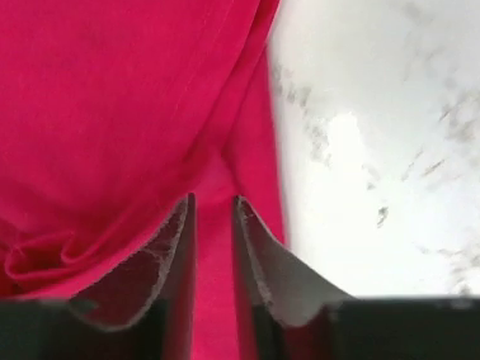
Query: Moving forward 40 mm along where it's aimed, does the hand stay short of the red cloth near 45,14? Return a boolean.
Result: True
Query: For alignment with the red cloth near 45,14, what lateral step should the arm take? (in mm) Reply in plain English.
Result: Relative to the jaws, the side-to-side position of the red cloth near 45,14 is 68 mm to the left.
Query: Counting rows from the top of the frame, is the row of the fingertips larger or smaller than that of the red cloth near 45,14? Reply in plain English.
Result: The row number is larger for the fingertips.
